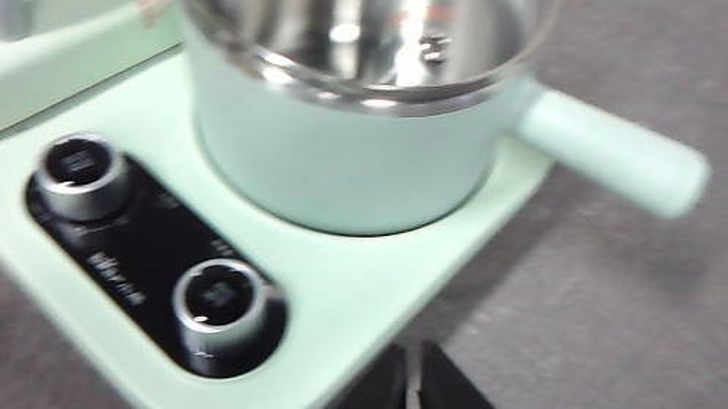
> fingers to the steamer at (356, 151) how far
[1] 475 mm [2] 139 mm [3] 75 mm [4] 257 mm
[2] 139 mm
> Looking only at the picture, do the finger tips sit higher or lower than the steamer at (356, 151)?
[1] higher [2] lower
[2] lower
